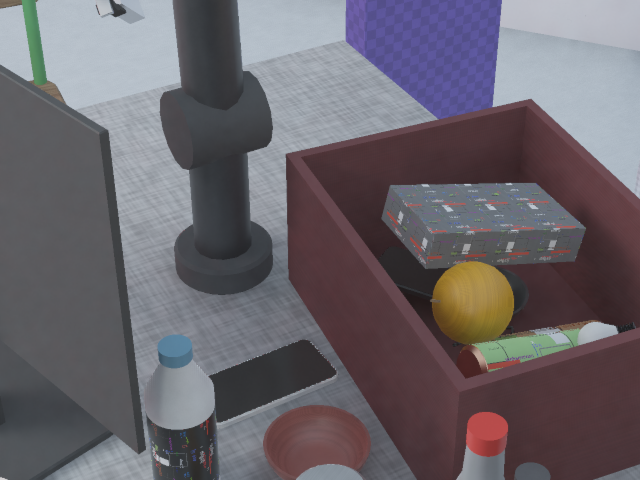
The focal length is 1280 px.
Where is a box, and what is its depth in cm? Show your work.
Position in the image: (481, 224)
Endpoints: (389, 227), (579, 222)
Span in pixels = √((579 - 389)² + (227 - 222)²) = 190 px
Physical span ≈ 19.4 cm
Depth = focal length · physical span / span in pixels = 1280 · 19.4 / 190 = 130.7 cm
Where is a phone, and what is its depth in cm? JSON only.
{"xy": [269, 381], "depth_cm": 132.1}
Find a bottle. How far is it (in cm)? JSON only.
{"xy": [181, 415], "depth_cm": 112.1}
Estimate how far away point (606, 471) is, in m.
1.22
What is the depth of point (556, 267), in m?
1.47
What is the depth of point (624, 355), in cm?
113.3
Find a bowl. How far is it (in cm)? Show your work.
Position in the image: (315, 440)
Endpoints: (263, 447), (368, 434)
Span in pixels = √((368 - 263)² + (447 - 434)²) = 106 px
Physical span ≈ 10.2 cm
Depth = focal length · physical span / span in pixels = 1280 · 10.2 / 106 = 123.2 cm
